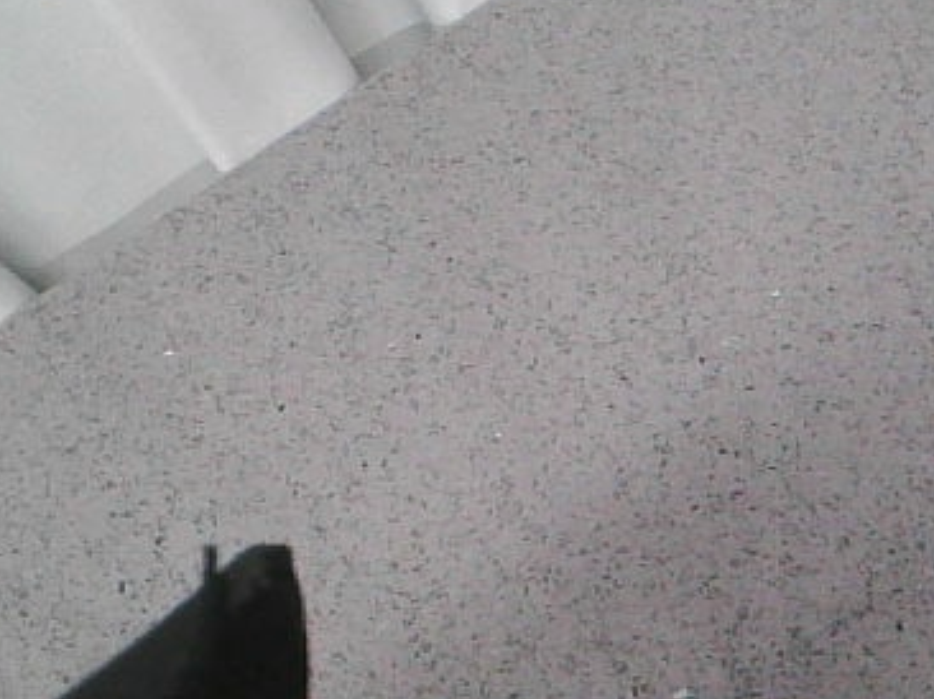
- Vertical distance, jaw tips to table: 295 millimetres.
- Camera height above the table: 412 millimetres.
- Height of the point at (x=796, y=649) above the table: 0 millimetres.
